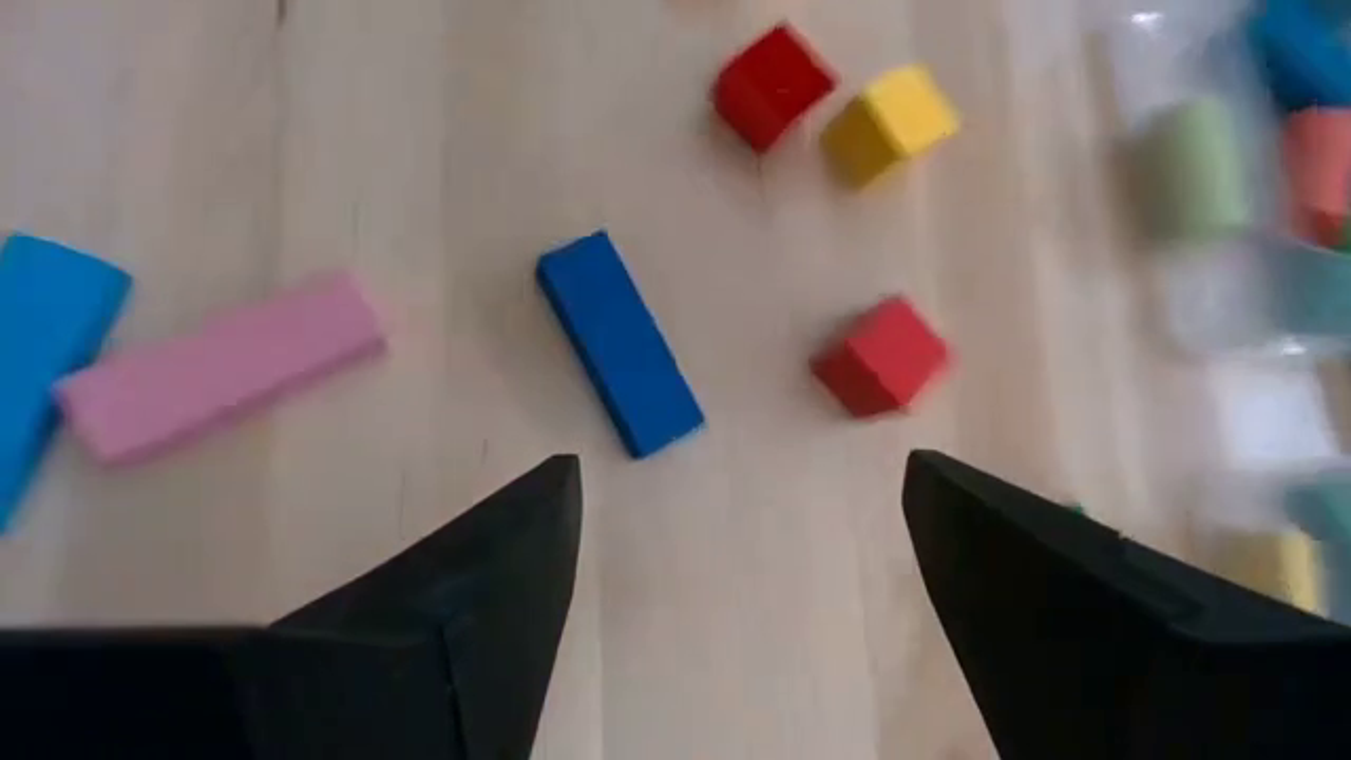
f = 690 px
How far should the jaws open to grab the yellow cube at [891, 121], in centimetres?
Best guess: 3.0 cm.

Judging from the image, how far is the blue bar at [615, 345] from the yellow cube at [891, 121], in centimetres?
I'd say 13.0 cm.

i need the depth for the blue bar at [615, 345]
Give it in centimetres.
Close to 21.7 cm.

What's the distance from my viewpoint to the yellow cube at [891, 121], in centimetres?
About 24.5 cm from the camera.

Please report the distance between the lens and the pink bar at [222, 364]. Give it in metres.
0.184 m from the camera.

